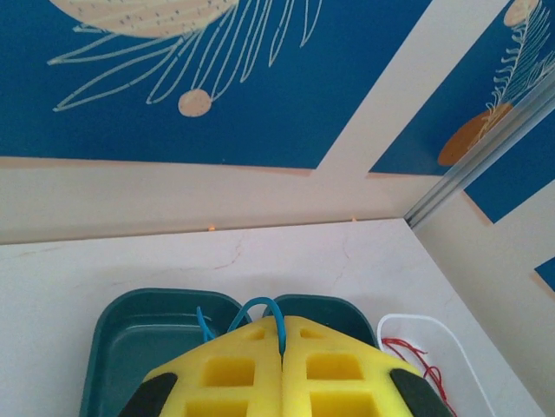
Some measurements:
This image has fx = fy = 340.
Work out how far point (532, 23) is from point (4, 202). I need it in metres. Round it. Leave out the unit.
0.71

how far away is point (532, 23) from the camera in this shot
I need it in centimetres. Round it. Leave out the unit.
48

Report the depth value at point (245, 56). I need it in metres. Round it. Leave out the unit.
0.34

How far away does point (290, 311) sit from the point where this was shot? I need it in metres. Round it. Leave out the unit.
0.46

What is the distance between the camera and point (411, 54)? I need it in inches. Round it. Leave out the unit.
17

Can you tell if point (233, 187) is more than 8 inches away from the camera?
Yes

